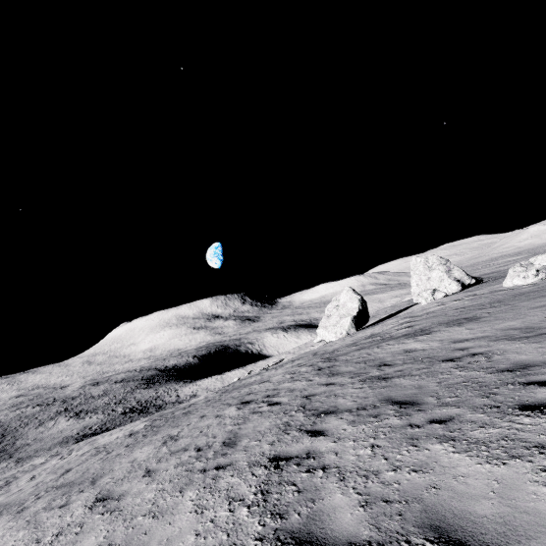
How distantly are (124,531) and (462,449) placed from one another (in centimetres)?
524

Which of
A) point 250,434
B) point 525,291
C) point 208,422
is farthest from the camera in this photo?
point 525,291

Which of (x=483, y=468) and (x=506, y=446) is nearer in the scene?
(x=483, y=468)

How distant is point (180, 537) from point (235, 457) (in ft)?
7.61

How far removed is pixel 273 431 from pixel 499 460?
4547mm

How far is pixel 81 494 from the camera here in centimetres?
721

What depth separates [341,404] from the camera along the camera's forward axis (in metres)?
7.82

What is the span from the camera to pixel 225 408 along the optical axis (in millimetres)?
12194

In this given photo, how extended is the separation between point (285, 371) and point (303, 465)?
15.8 meters

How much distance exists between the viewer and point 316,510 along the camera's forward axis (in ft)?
12.8

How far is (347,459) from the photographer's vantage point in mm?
4936

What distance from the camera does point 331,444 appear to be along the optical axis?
560cm

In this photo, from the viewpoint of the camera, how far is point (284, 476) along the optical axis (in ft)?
16.2

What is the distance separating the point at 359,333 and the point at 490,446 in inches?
1057

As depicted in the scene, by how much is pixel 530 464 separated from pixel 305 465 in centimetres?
296

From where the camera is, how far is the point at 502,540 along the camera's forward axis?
9.22 ft

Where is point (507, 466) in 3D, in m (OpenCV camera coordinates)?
(2.71, 2.29, 3.74)

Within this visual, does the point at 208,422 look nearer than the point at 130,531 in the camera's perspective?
No

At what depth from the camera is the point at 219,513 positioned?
4418mm

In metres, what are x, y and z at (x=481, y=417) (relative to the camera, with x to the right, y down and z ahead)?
(3.23, 2.30, 5.01)

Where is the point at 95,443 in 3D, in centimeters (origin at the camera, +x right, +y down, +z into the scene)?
(-1117, 1082, 1874)

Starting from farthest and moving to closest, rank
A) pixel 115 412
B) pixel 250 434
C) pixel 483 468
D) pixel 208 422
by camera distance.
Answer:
pixel 115 412 > pixel 208 422 > pixel 250 434 > pixel 483 468

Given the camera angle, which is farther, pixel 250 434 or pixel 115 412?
pixel 115 412
